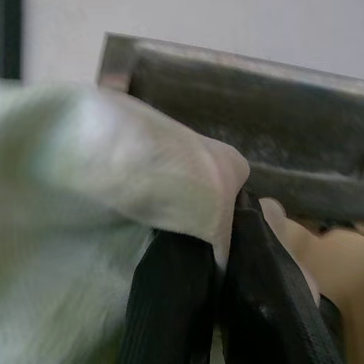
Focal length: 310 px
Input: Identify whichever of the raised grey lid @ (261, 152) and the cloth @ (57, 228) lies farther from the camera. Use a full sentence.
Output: Between the raised grey lid @ (261, 152) and the cloth @ (57, 228), the greater distance from the camera belongs to the raised grey lid.
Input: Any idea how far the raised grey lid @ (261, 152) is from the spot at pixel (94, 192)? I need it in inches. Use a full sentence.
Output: The direct distance between the raised grey lid @ (261, 152) and the spot at pixel (94, 192) works out to 12.3in.
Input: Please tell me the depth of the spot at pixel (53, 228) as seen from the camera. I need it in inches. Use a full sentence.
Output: The estimated depth of the spot at pixel (53, 228) from the camera is 2.7in.
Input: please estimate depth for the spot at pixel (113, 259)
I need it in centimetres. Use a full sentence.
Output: The distance between the lens and the spot at pixel (113, 259) is 6.9cm.
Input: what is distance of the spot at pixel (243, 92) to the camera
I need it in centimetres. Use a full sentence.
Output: The spot at pixel (243, 92) sits 35.7cm from the camera.
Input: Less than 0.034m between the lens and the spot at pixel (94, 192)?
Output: nope
